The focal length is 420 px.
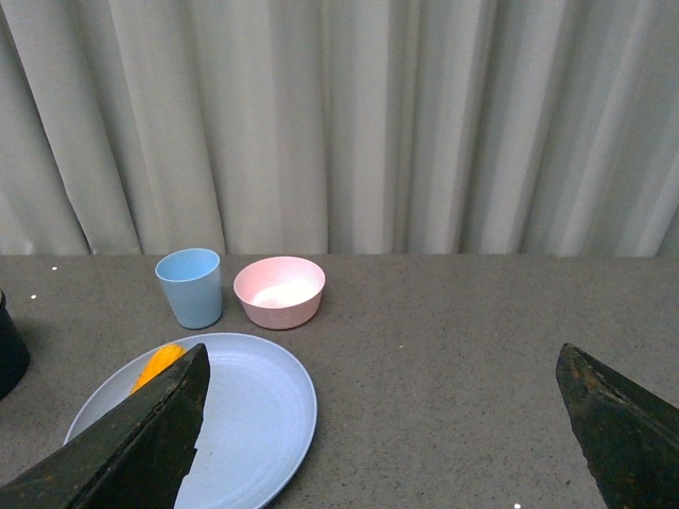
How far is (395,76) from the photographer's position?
1.901ft

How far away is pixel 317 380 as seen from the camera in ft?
1.533

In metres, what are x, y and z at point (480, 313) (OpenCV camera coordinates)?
(0.189, 0.072, 0.568)

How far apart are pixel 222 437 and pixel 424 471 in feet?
0.624

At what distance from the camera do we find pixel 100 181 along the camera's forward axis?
63.6cm

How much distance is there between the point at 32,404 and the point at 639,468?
0.543 m

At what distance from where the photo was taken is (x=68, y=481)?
0.197ft

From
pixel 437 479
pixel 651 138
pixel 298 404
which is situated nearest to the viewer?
pixel 437 479

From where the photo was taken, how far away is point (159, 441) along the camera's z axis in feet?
0.252

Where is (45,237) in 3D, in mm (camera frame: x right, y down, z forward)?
(-492, -38, 698)

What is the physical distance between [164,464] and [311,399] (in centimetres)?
34.7

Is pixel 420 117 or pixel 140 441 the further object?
pixel 420 117

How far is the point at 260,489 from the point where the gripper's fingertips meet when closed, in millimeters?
308

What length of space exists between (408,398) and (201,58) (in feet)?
1.671

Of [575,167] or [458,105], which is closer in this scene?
[458,105]

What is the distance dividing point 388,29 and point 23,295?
2.091ft

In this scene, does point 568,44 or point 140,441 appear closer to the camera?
point 140,441

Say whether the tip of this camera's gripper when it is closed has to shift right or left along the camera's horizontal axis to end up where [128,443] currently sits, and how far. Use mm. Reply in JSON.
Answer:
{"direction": "left", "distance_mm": 42}

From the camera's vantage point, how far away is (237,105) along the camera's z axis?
23.16 inches

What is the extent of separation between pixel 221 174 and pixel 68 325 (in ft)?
0.976

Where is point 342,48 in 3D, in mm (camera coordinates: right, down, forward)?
(3, -288, 573)

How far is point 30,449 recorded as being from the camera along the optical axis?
39.8 centimetres

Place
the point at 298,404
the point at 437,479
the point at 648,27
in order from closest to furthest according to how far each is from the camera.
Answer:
1. the point at 437,479
2. the point at 298,404
3. the point at 648,27

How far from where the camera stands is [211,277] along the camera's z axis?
1.706ft

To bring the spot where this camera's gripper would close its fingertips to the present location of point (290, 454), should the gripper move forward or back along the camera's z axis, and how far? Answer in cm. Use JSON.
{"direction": "forward", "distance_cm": 27.5}

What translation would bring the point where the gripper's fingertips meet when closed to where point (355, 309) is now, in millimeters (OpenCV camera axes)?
(14, 45, 478)

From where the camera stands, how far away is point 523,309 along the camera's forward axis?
57.5cm
